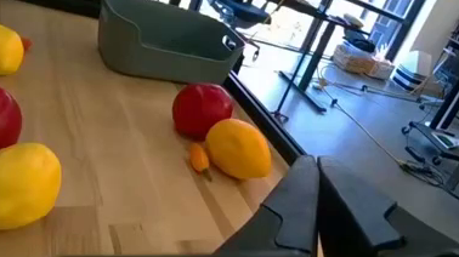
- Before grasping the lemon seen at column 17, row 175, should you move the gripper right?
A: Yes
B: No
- B
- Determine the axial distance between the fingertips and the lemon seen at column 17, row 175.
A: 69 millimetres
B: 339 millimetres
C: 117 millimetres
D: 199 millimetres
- C
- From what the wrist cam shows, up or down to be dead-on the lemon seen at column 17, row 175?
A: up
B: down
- B
